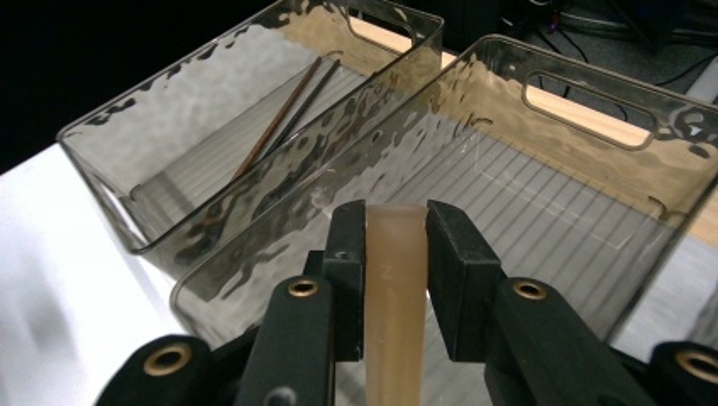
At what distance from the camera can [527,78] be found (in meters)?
0.256

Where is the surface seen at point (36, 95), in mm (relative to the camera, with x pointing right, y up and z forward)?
(-390, 130, 442)

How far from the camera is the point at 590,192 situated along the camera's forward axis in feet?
0.832

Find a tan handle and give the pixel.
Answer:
(393, 288)

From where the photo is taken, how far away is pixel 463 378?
0.202m

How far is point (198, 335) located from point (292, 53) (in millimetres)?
294

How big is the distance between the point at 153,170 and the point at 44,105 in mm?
250

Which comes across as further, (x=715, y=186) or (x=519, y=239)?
(x=519, y=239)

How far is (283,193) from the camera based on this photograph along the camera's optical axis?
0.800ft

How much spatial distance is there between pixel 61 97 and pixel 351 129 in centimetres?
42.7

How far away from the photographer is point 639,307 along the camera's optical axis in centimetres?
20.6

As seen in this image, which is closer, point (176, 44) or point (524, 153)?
point (524, 153)

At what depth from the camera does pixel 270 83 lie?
37.1cm

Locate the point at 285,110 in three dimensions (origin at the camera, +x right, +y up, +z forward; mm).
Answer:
(-71, 89, 354)

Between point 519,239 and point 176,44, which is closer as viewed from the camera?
point 519,239

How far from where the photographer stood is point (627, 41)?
1.295 metres

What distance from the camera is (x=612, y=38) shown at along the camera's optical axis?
132.0cm

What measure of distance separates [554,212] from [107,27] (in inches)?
21.55
